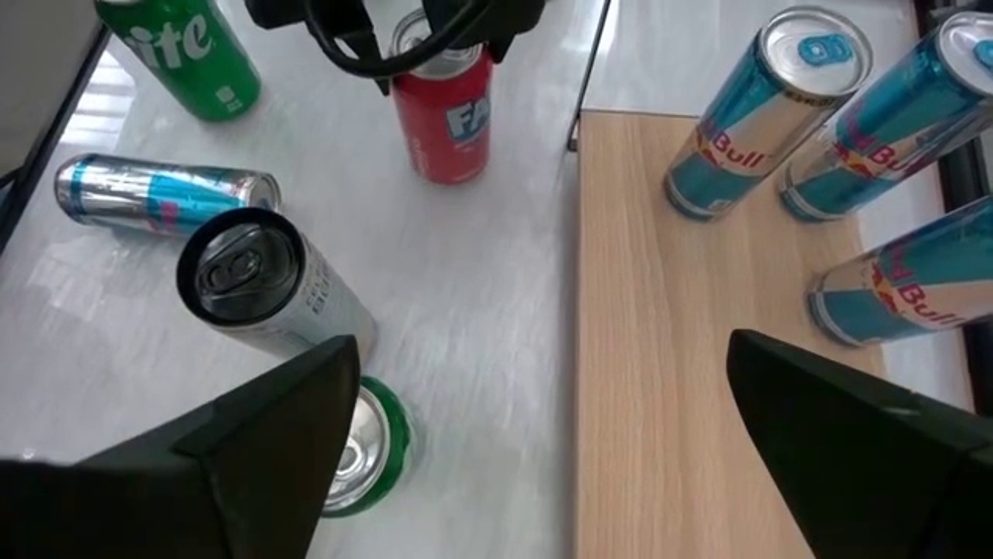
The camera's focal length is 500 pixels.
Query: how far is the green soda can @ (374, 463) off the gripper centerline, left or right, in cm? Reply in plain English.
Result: The lateral offset of the green soda can @ (374, 463) from the gripper fingertips is 6.4 cm left.
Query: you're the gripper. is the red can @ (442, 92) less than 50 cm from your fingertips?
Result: Yes.
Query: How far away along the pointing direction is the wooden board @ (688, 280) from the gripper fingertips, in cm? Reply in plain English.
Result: The approach-axis offset between the TCP and the wooden board @ (688, 280) is 21.8 cm.
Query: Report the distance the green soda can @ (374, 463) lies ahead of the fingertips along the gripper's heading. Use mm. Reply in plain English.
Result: Looking down the gripper's axis, the fingertips are behind the green soda can @ (374, 463) by 80 mm.
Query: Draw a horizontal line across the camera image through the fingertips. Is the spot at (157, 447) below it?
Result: Yes.
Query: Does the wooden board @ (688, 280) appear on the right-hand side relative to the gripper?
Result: Yes.
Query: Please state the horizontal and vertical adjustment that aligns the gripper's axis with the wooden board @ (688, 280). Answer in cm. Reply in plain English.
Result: The in-plane displacement from the gripper axis to the wooden board @ (688, 280) amounts to 11.8 cm right and 6.3 cm down.
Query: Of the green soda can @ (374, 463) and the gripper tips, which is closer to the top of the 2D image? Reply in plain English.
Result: The gripper tips are closer to the top edge than the green soda can @ (374, 463).
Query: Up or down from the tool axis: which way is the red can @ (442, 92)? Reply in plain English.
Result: For pointing at the red can @ (442, 92), the required vertical shift in the end effector's frame is up.
